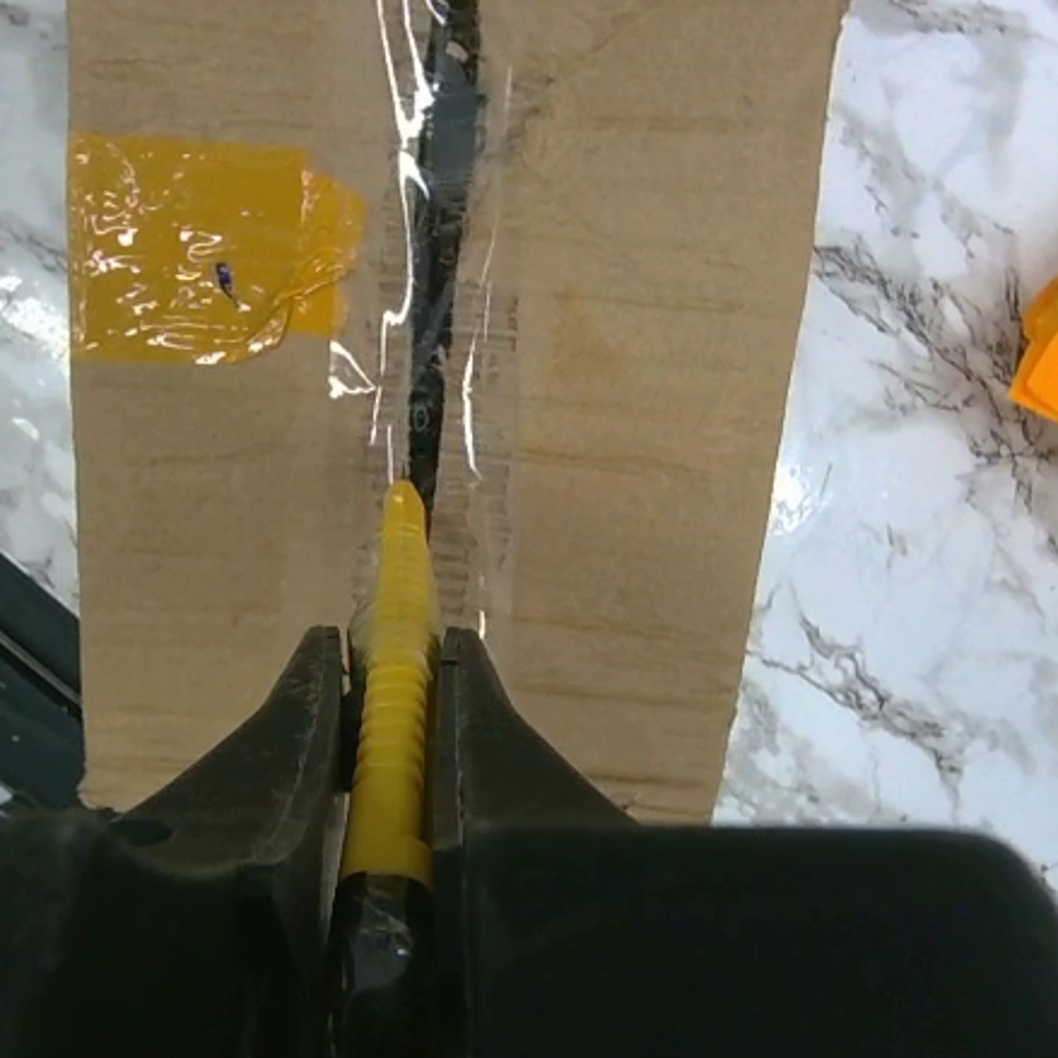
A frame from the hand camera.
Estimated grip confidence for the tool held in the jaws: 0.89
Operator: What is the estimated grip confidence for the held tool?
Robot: 0.89
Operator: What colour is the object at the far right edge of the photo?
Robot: Bright orange
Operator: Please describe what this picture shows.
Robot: A dark gripper holds a yellow ridged tool with its tip pointing along a dark gap in a taped piece of cardboard. The cardboard has clear tape down the middle and a patch of amber tape on the left. It lies on a white marble-patterned surface, with part of an orange object visible at the right edge.
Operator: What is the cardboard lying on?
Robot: The cardboard is lying on a white surface with a grey marble pattern.
Operator: Would the object at (x=206, y=247) go between two walls 3 cm apart? Yes or no?
Robot: no
